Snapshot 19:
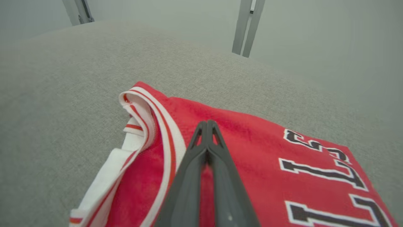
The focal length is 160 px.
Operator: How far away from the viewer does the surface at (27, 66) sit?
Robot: 25.1 cm
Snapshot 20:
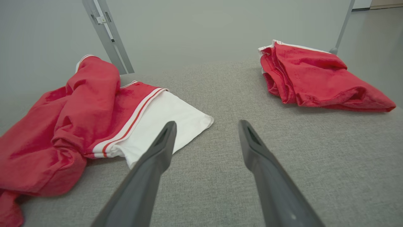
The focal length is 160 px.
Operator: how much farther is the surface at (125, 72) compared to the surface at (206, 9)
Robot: 14.1 cm
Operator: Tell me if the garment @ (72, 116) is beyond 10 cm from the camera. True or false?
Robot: True
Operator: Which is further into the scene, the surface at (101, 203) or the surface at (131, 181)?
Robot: The surface at (101, 203)
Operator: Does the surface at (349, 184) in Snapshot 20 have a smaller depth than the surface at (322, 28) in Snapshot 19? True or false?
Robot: True
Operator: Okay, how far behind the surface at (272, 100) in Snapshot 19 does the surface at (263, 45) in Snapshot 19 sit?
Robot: 35.8 cm
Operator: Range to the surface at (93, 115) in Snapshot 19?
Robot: 18.2 cm
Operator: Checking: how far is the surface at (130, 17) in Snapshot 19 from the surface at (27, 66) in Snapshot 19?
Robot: 76.1 cm
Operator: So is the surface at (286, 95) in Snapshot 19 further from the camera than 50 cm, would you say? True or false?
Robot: False
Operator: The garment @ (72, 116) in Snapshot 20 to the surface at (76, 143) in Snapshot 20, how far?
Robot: 3.7 cm
